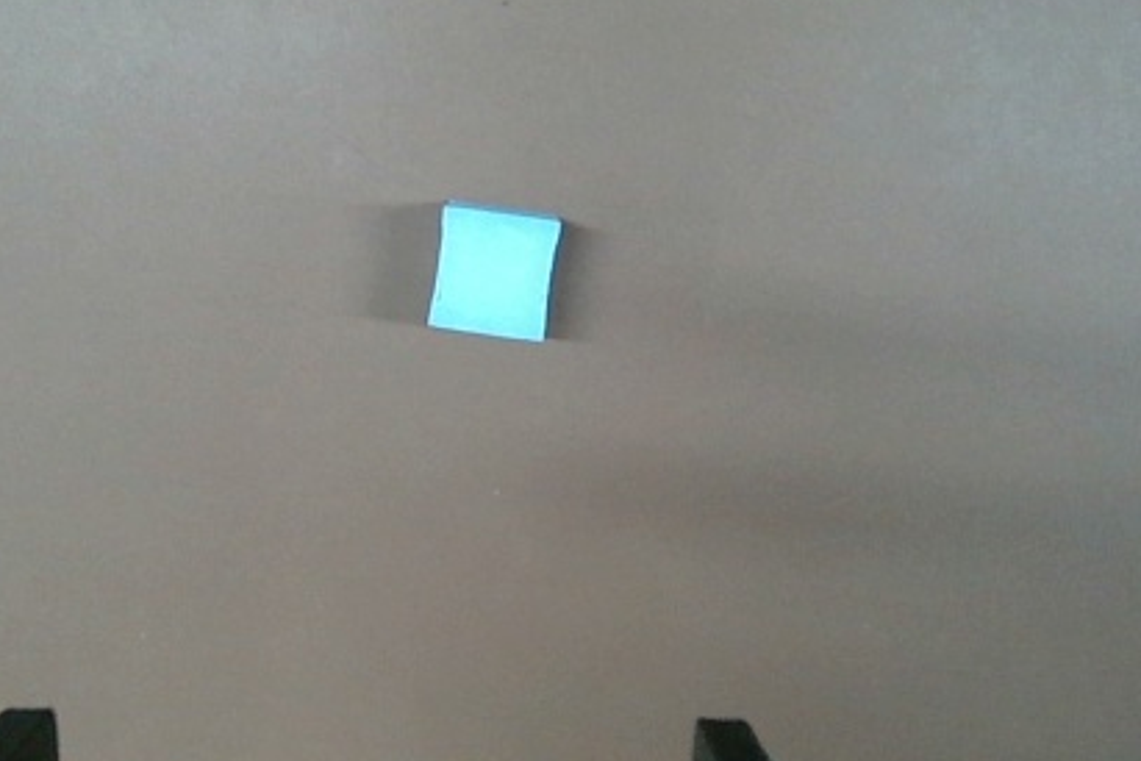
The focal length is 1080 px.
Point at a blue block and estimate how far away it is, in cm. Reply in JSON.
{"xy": [495, 265], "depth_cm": 58.2}
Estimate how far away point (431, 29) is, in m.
0.578
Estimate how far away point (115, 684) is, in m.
0.658
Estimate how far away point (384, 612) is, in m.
0.644
